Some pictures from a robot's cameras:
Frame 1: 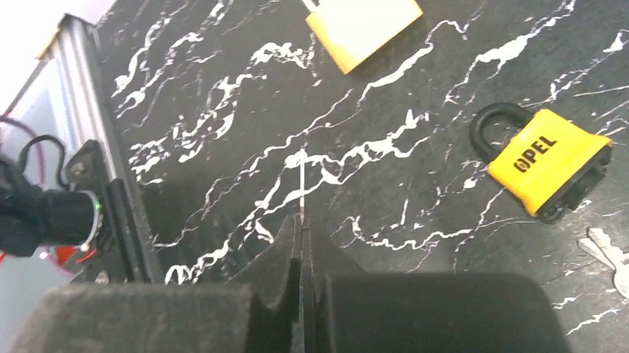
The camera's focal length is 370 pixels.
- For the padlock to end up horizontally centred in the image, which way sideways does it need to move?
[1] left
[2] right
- 1
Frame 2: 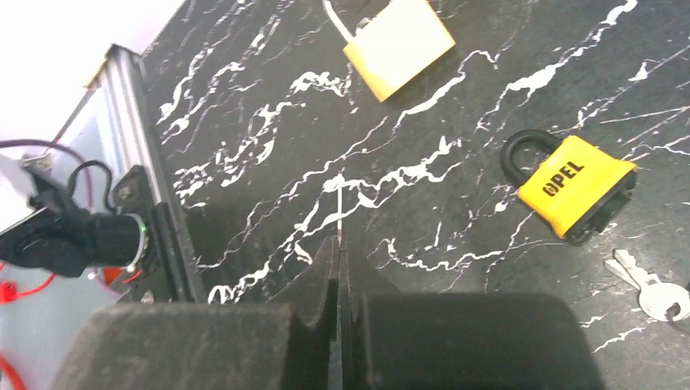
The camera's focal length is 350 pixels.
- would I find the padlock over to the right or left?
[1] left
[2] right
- 2
